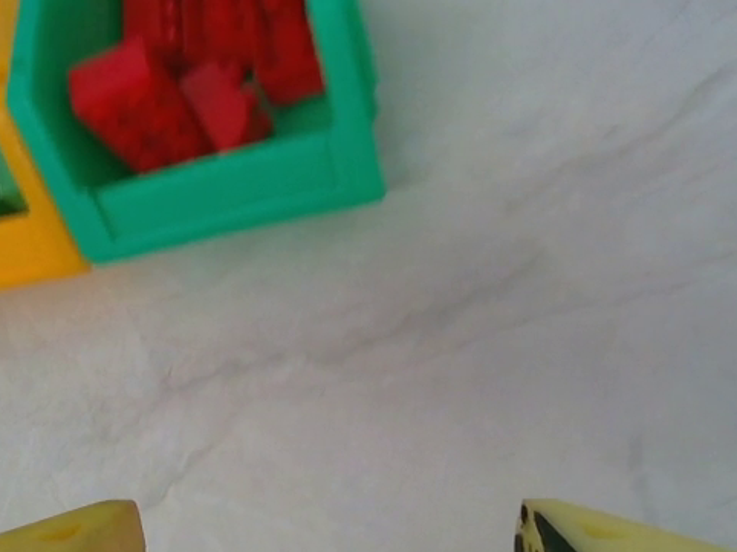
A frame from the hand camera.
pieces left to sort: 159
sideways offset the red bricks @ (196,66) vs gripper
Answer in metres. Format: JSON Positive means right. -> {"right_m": -0.057}
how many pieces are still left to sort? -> there are 159 pieces left to sort.
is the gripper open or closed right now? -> the gripper is open.
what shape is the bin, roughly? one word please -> rectangular
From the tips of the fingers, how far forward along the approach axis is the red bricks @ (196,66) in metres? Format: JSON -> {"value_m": 0.217}
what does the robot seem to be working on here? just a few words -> sorting toy bricks into bins
